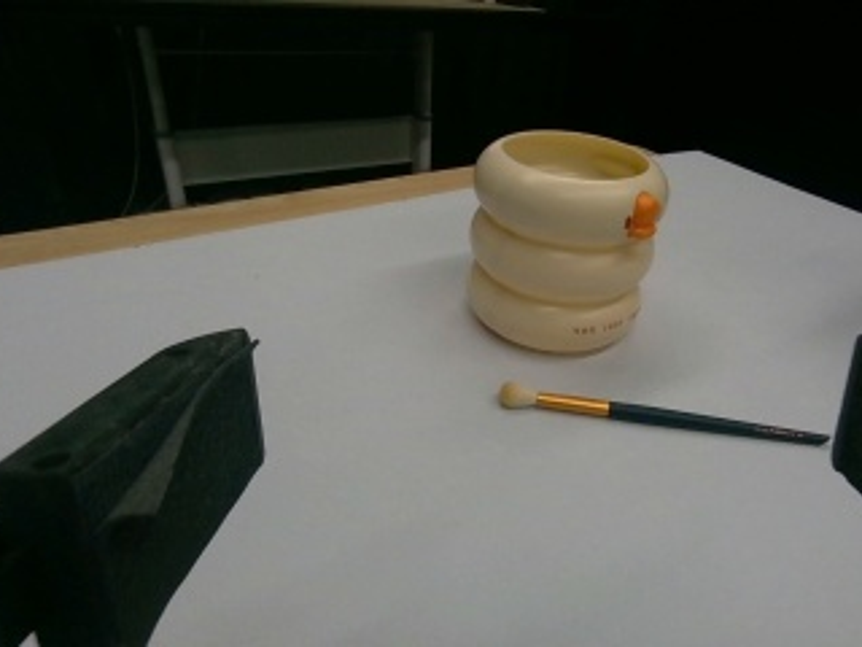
- Depth of the brush at pixel (x=664, y=413) from the viewer in inches?
- approximately 11.2 in
- How wide is the cup at pixel (x=569, y=243) from the gripper's point of view in inches?
- approximately 3.7 in
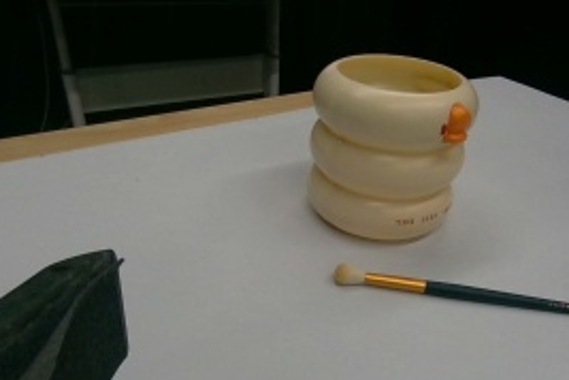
- Depth of the brush at pixel (x=450, y=289) from the viewer in inches?
- approximately 10.7 in
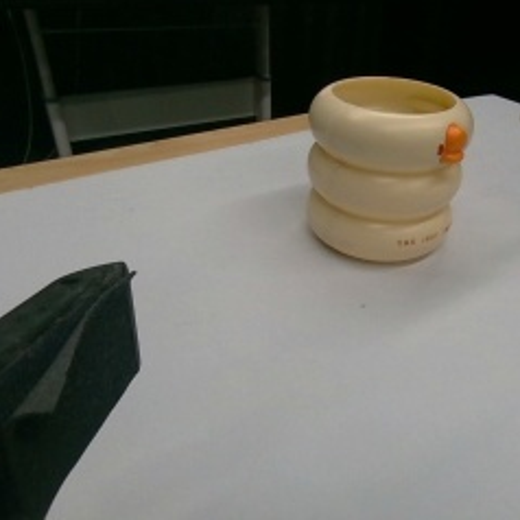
- Depth of the cream ribbed holder at pixel (x=387, y=167) from the viewer in inches?
- approximately 10.7 in
